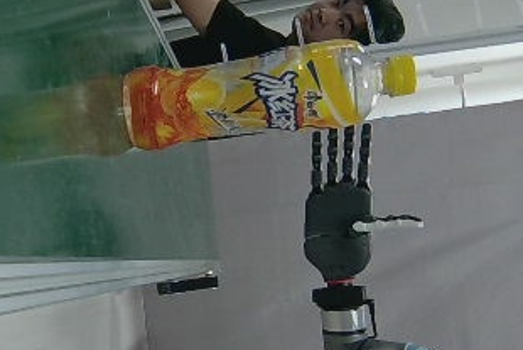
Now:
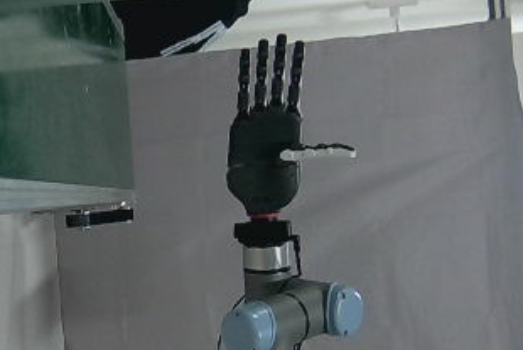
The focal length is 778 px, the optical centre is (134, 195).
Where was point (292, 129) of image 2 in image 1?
[363, 202]
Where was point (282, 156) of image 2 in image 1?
[355, 227]
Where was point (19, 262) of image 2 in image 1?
[116, 326]
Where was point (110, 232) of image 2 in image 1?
[194, 297]
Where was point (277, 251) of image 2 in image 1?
[353, 314]
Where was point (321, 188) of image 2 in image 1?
[392, 255]
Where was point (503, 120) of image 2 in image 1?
out of view
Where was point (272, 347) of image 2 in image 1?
out of view
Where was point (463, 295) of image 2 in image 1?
out of view
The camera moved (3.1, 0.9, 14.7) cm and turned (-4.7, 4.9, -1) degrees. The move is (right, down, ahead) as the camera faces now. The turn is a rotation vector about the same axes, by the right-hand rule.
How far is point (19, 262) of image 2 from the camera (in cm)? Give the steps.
Match in image 1: (116, 326)
Lens distortion: small
With the camera's turn undone = (116, 326) rotated by (4.7, -4.9, 1) degrees = (48, 261)
Parallax in x = 48 - 19 = 29 px
Pixels from centre = 48 - 134 = -86 px
Depth = (focal length * move right - pixels from centre * move ahead) / parallax = (778 * 3.1 - (-86) * 14.7) / 29 = (2411.8 - (-1264.2)) / 29 = 3676 / 29 = 126.8 cm
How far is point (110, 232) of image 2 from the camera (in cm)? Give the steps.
Match in image 1: (194, 297)
Lens distortion: small
With the camera's turn undone = (194, 297) rotated by (4.7, -4.9, 1) degrees = (126, 233)
Parallax in x = 126 - 110 = 16 px
Pixels from centre = 126 - 134 = -8 px
Depth = (focal length * move right - pixels from centre * move ahead) / parallax = (778 * 3.1 - (-8) * 14.7) / 16 = (2411.8 - (-117.6)) / 16 = 2529.4 / 16 = 158.1 cm
